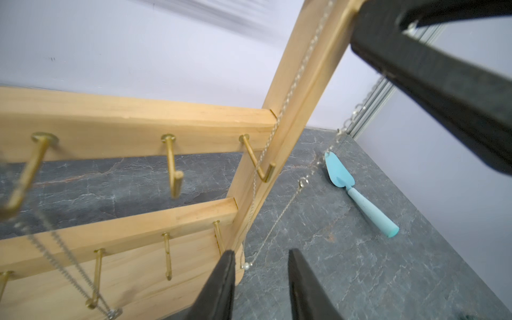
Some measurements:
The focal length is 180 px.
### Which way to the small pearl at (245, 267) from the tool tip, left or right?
Left

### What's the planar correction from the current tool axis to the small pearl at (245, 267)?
1.5 centimetres left, then 11.6 centimetres down

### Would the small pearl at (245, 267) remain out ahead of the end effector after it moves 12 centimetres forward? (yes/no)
No

